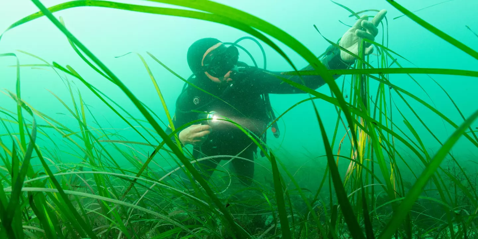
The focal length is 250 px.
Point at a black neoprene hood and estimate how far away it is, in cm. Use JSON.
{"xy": [199, 52], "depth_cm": 114.2}
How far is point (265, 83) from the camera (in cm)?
114.1
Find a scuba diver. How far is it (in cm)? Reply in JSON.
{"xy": [243, 100], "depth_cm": 114.2}
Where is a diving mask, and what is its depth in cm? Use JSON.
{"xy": [220, 60], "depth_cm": 109.6}
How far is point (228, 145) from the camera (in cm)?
115.5
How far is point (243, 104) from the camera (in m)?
1.15
